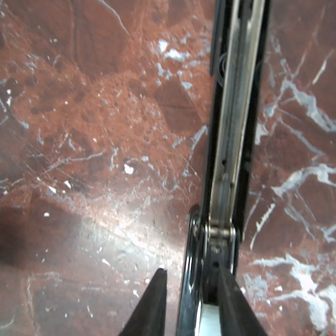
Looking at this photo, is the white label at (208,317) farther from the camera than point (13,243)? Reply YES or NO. NO
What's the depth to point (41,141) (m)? Around 0.13 m
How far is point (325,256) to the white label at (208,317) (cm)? Around 8 cm
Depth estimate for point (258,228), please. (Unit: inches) Around 5 in
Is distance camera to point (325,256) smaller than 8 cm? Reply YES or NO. NO
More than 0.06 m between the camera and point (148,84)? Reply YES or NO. YES
